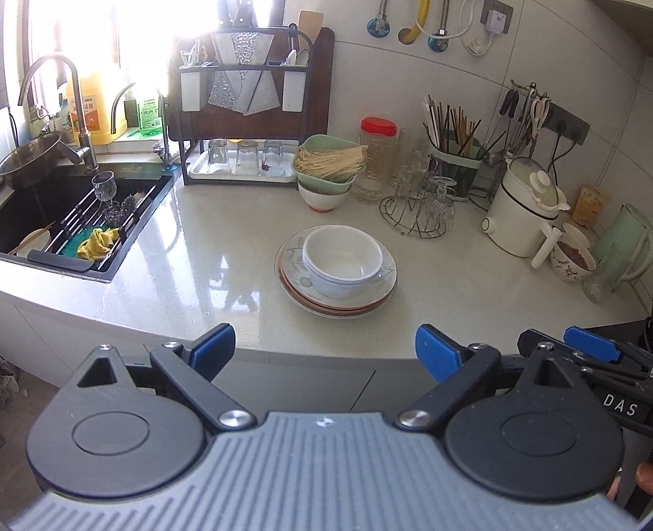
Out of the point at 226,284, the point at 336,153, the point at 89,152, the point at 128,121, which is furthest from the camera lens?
the point at 128,121

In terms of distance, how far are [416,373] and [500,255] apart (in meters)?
0.386

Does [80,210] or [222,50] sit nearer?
[222,50]

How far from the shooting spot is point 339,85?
693mm

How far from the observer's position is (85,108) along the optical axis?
2.079ft

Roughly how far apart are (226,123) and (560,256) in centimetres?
88.7

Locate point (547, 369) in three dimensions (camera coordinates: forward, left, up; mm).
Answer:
(75, -72, -37)

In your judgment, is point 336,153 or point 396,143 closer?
point 336,153

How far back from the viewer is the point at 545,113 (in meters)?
0.592

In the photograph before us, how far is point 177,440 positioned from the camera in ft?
0.156

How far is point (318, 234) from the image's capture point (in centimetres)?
47.8

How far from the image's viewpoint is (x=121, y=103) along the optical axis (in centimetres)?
74.9

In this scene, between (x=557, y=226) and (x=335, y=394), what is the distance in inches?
36.28

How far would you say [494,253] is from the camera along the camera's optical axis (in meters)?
0.648

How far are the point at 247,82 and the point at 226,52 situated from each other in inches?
3.24

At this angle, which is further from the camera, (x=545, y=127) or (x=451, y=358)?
(x=545, y=127)

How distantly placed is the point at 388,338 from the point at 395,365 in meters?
0.043

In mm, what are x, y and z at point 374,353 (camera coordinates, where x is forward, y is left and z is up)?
(425, -70, -140)

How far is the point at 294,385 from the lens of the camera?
0.464 m

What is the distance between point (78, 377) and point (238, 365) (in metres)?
0.388

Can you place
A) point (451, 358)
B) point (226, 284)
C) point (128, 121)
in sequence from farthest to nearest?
1. point (128, 121)
2. point (226, 284)
3. point (451, 358)

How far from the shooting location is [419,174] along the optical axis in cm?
64.4

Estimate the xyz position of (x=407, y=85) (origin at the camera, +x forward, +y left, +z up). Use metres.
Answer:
(0.686, -0.212, 0.445)
